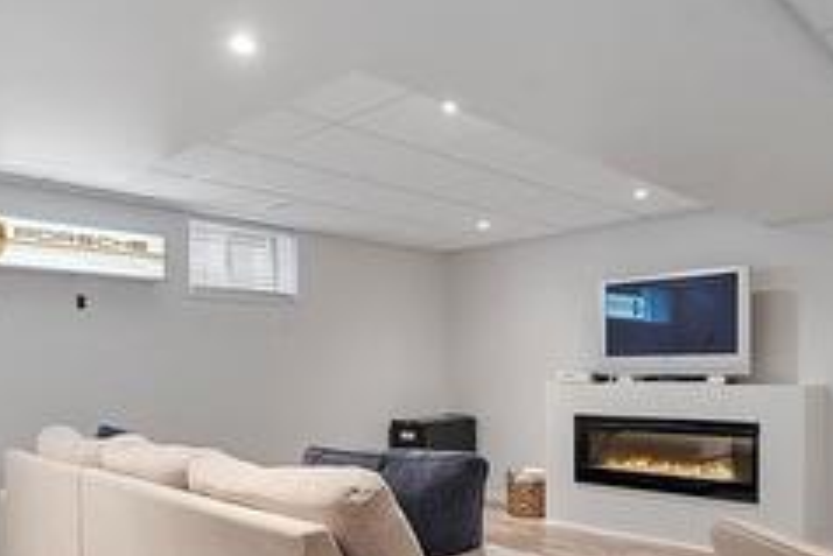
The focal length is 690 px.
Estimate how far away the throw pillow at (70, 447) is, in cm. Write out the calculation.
Edge pixels: (35, 437), (96, 452)
Physical size ≈ 28.2 cm
Size in the image = √((96 - 35)² + (452 - 437)²) = 63 px
Distance from the camera = focal length · physical size / size in the image = 690 · 28.2 / 63 = 308.9 cm
